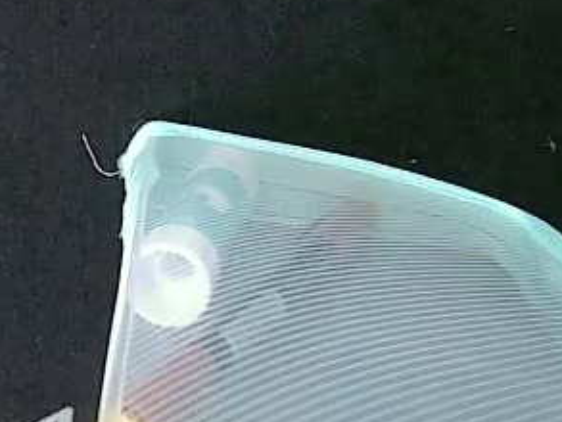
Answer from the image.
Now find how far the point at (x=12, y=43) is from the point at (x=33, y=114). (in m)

0.020 m

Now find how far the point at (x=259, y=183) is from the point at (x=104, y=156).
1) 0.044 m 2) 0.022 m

1)

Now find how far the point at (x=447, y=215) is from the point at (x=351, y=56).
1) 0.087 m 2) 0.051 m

2)

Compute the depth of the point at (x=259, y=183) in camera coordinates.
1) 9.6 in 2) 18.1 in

1)

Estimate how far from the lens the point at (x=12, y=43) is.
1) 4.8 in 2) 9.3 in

2)

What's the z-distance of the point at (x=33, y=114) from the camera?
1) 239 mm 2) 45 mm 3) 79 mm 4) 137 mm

1)

